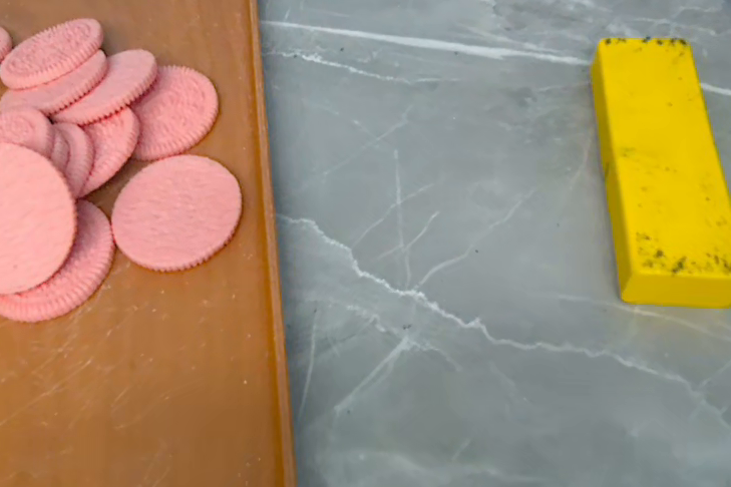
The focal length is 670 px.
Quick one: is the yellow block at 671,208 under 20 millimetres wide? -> no
